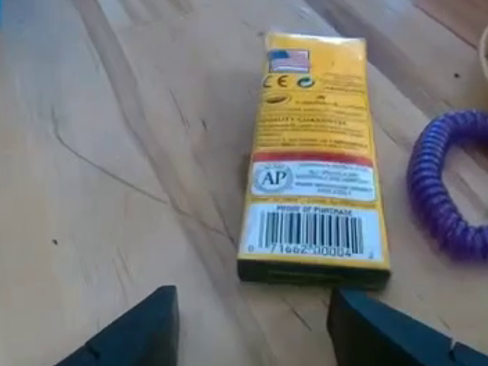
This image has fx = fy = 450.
How much up or down, in gripper terms, separates the jaws' aim from the barcode at (312,232)?
Answer:
0.019 metres up
Quick one: lateral offset from the jaws to the barcode at (312,232)?
Answer:
0.010 metres to the right
